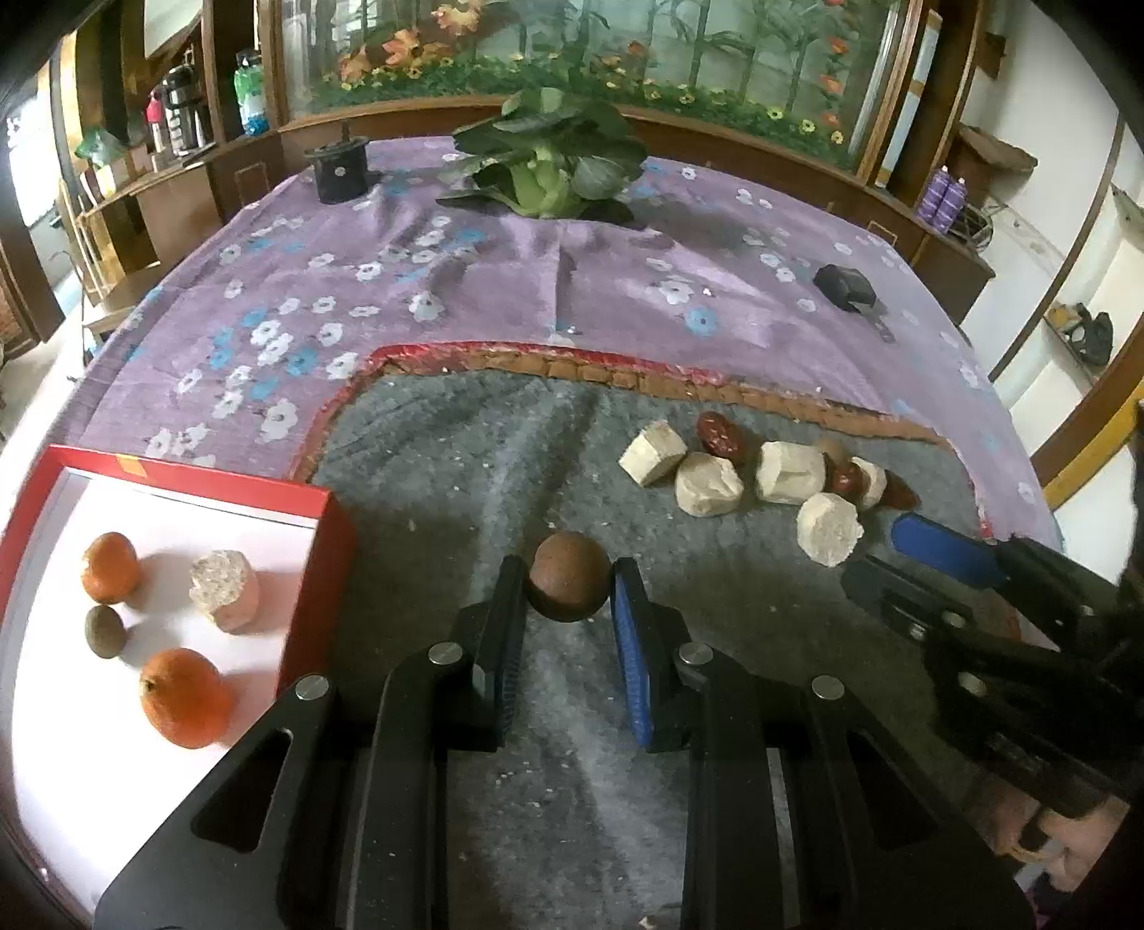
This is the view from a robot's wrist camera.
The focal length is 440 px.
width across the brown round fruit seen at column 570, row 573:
2.0cm.
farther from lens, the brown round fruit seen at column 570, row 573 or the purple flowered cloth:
The purple flowered cloth.
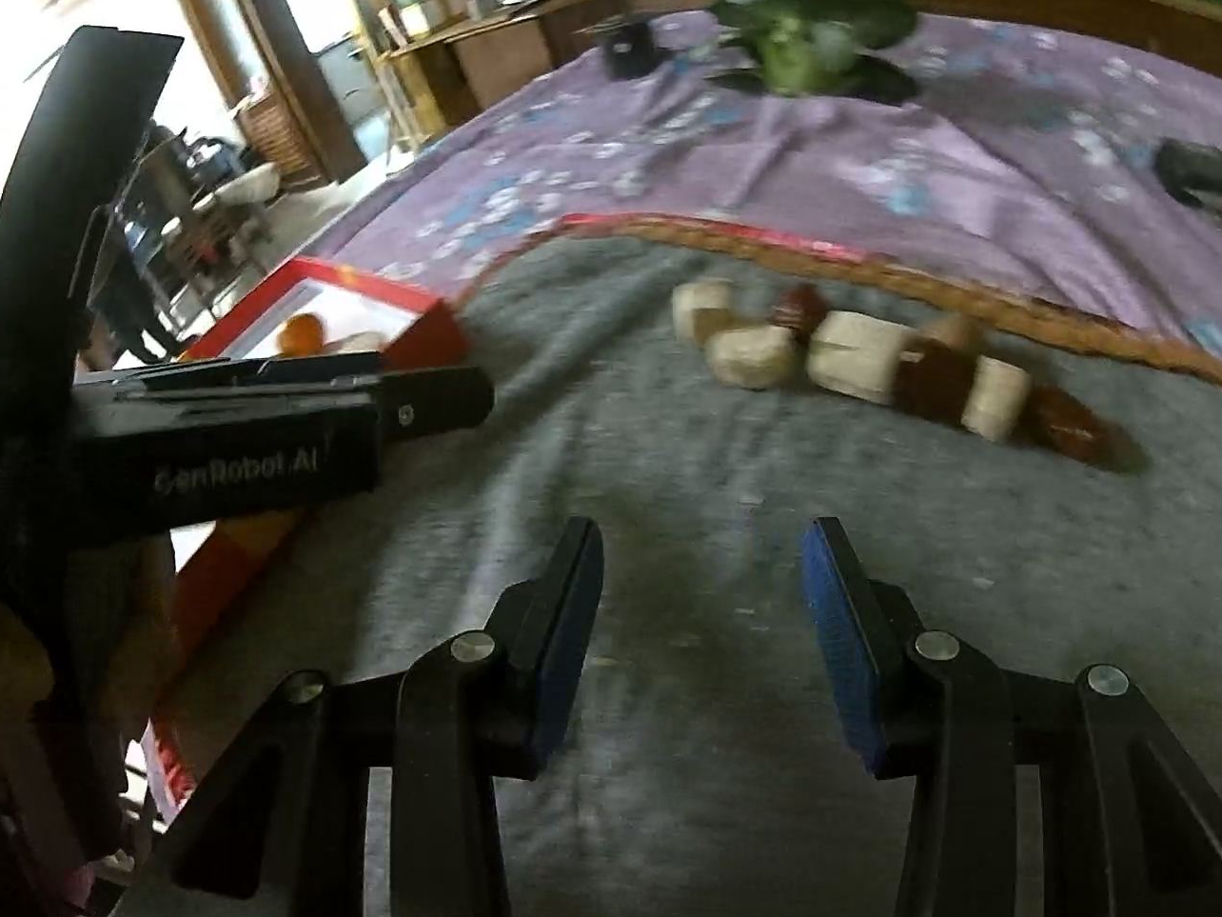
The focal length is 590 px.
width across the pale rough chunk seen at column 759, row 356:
2.3cm.
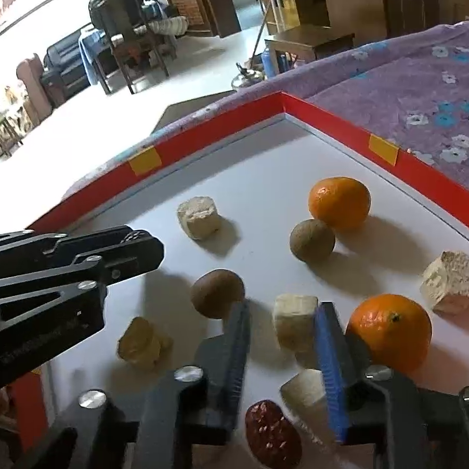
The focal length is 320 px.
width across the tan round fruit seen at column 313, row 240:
2.2cm.
